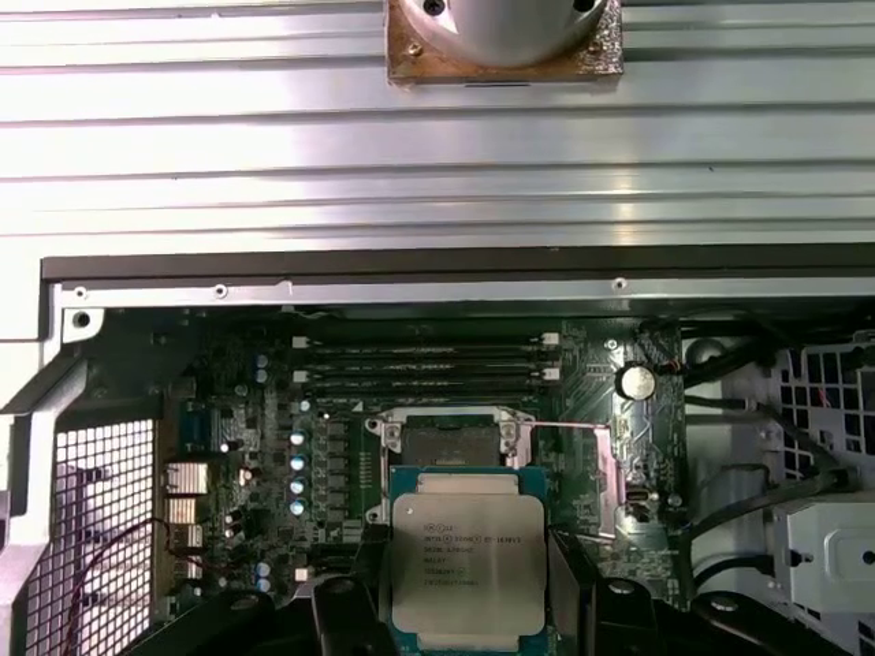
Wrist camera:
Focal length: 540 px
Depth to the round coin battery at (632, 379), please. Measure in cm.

approximately 32.5 centimeters

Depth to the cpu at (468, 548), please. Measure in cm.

approximately 15.3 centimeters

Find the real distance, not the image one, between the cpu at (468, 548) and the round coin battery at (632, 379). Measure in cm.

approximately 20.6 centimeters

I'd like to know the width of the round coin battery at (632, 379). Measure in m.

approximately 0.024 meters

